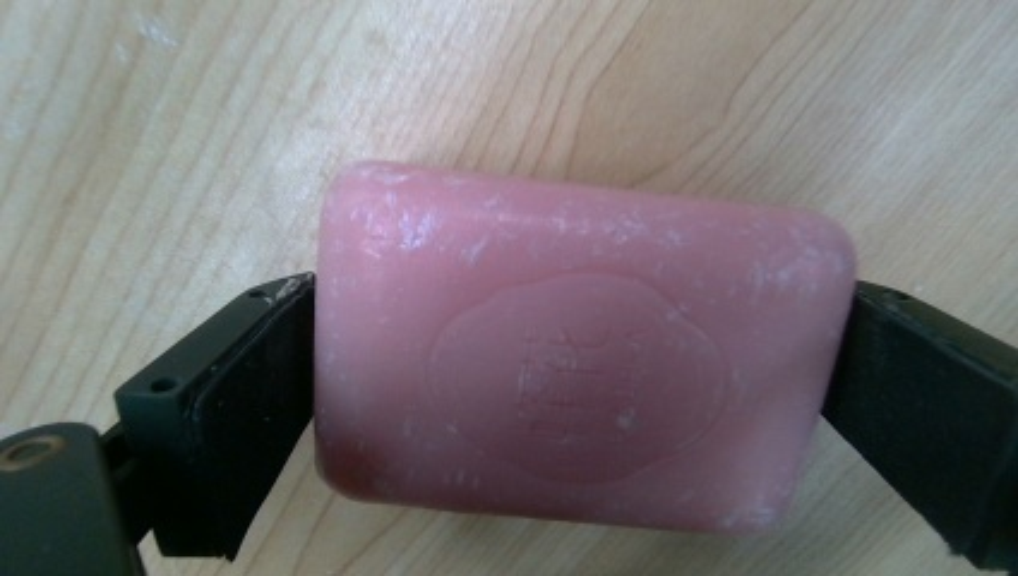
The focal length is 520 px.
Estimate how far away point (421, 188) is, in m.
0.065
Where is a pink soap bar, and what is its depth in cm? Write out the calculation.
Pixel: (577, 334)
Endpoints: (317, 325), (827, 382)
Size in pixels = sqrt((827 - 317)^2 + (382 - 325)^2) = 513 px
Real size: about 6.9 cm
Distance from the camera = focal length * real size / size in pixels = 520 * 6.9 / 513 = 7.0 cm
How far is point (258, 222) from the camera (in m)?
0.099
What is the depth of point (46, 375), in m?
0.106
